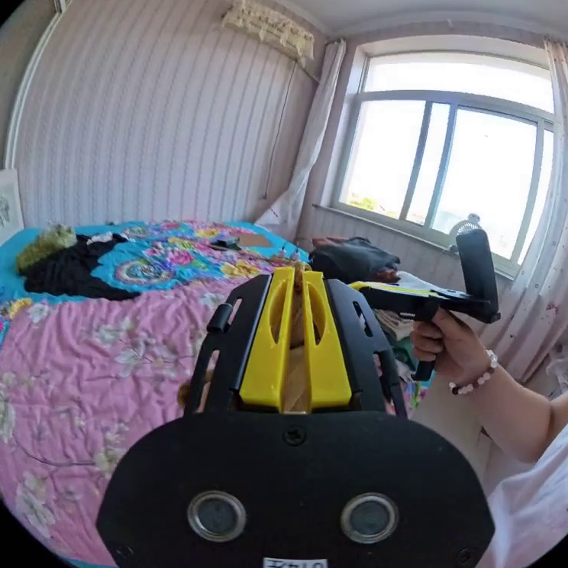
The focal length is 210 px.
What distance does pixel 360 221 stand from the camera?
2046 millimetres

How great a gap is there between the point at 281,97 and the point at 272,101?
0.136m

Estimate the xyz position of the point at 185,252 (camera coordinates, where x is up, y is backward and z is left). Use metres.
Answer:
(0.203, -1.367, 0.667)

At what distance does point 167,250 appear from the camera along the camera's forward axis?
134.3cm

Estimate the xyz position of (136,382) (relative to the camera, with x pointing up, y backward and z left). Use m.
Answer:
(-0.288, -0.510, 0.430)

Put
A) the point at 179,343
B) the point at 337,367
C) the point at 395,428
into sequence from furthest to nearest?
the point at 179,343
the point at 337,367
the point at 395,428

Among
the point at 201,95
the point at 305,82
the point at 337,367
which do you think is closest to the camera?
the point at 337,367

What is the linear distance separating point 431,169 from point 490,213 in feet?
2.314

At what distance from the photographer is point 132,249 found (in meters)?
1.242

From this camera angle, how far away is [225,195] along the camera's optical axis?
7.200 feet

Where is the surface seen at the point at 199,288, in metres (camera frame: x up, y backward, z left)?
(-0.029, -1.026, 0.419)

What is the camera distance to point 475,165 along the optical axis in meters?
1.225

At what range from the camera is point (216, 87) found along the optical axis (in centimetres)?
150.7

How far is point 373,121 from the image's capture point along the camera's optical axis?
188.4 cm

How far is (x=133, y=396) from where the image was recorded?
1.521 ft

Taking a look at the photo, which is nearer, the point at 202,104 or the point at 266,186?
the point at 202,104

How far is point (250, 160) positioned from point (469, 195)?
7.503 ft

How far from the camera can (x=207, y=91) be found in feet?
4.880

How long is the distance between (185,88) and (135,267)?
1.736m

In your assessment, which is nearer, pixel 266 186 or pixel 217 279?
pixel 217 279

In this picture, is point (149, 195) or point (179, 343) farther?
point (149, 195)

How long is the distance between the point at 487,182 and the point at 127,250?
2873 mm

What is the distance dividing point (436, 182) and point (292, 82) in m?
2.021
